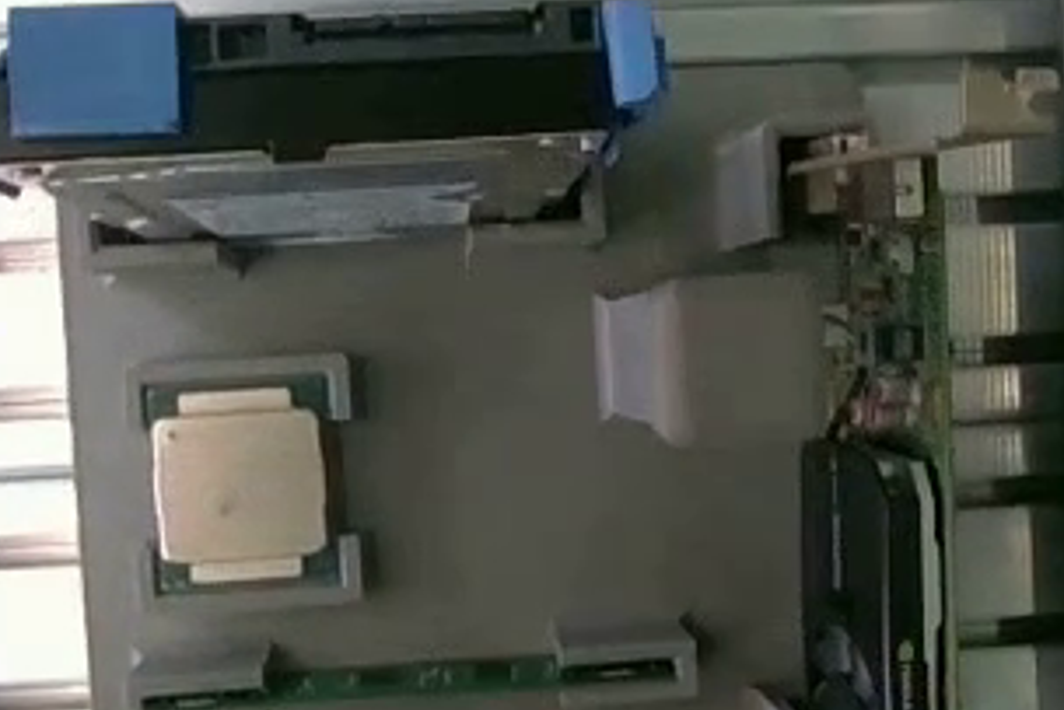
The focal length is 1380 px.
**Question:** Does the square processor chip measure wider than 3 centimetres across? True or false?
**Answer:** True

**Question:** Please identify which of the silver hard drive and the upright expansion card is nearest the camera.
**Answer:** silver hard drive

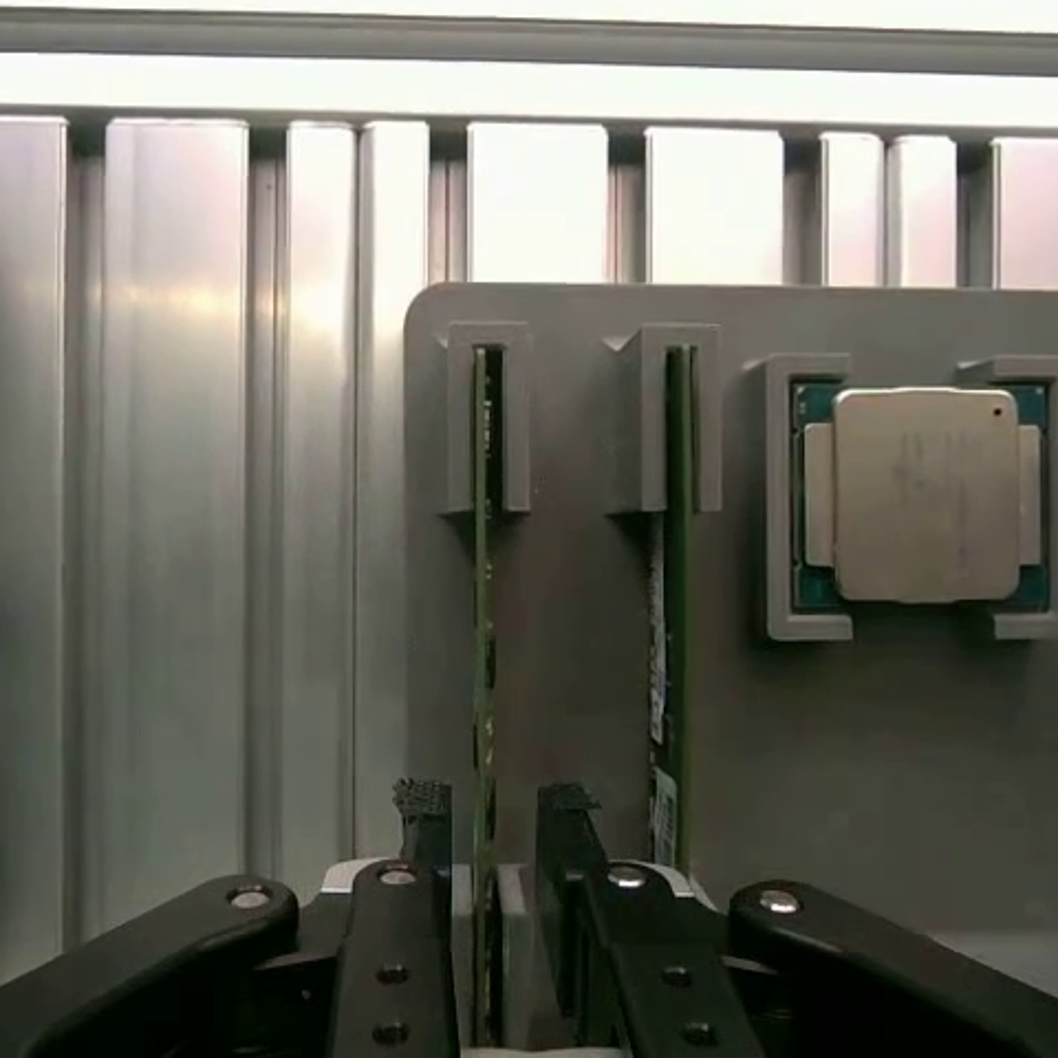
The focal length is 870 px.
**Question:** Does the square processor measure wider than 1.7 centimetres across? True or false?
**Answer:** True

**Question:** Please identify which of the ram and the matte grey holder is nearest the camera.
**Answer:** ram

